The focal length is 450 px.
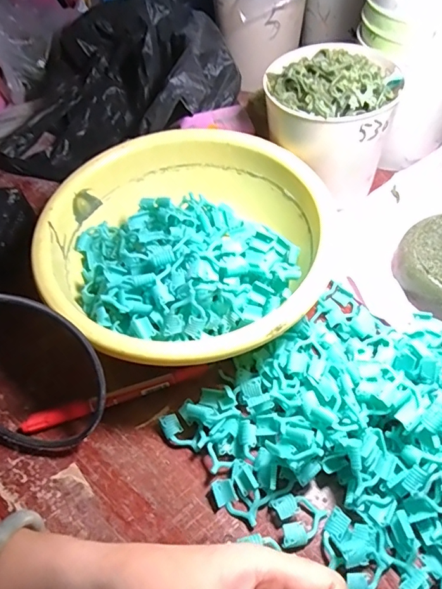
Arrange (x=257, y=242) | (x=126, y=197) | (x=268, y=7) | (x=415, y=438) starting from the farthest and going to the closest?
(x=268, y=7) > (x=126, y=197) > (x=257, y=242) > (x=415, y=438)

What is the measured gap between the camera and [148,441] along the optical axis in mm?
331

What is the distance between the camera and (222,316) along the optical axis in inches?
12.79

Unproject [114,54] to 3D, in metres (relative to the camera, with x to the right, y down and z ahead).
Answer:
(-0.117, -0.263, 0.498)

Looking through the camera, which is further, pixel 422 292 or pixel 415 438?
pixel 422 292

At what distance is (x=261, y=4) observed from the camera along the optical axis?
0.490 meters

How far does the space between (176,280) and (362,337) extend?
0.149 meters

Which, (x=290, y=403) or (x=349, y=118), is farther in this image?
(x=349, y=118)

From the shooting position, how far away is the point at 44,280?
1.058ft

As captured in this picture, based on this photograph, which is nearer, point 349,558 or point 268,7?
point 349,558

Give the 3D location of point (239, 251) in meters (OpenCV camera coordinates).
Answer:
(0.013, -0.032, 0.339)

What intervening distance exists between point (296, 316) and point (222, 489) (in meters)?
0.125

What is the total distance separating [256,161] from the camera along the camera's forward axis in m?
0.411

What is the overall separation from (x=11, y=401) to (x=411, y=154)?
1.456ft

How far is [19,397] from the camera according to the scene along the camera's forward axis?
0.356 metres

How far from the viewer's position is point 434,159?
47.5 cm

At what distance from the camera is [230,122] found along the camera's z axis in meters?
0.455

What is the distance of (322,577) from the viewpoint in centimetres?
22.3

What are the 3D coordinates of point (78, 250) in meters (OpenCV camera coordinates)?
(-0.123, -0.038, 0.392)

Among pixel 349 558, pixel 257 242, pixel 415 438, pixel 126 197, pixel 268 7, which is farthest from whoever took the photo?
pixel 268 7

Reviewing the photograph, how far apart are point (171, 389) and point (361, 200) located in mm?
261

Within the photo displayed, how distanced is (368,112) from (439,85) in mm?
102

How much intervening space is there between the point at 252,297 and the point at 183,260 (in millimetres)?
57
